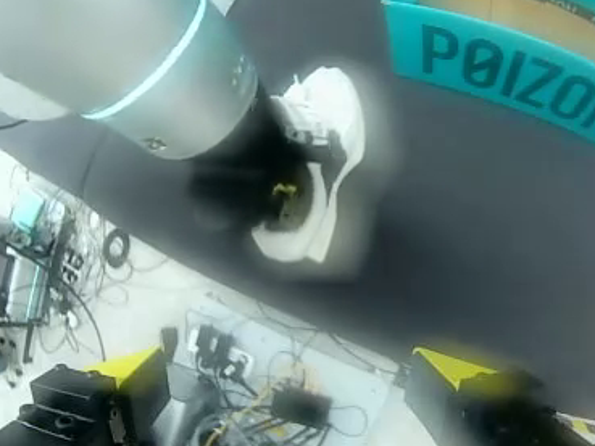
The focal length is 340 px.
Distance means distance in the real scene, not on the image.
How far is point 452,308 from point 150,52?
1.375ft

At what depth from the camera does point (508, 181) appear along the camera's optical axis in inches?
15.71

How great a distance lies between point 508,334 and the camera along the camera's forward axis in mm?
364

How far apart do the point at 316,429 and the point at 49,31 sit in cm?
121.2

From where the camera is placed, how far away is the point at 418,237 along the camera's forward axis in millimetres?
426

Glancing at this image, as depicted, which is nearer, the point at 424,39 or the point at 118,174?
the point at 424,39

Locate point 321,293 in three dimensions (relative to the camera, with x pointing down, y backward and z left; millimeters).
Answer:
(96, -453, -33)

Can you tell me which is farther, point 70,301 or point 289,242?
point 70,301

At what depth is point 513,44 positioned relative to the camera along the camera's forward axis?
299 mm

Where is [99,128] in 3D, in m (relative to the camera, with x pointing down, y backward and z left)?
(-0.227, -0.682, 0.464)

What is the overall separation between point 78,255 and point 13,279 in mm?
446

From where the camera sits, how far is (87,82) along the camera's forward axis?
120mm

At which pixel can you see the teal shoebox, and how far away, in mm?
[528,55], 300 mm

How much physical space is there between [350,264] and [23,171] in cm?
281.4

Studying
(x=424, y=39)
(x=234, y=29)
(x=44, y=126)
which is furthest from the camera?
(x=44, y=126)

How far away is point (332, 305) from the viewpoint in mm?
446

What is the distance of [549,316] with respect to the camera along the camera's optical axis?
1.143 ft

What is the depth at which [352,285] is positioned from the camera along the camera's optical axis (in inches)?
17.42
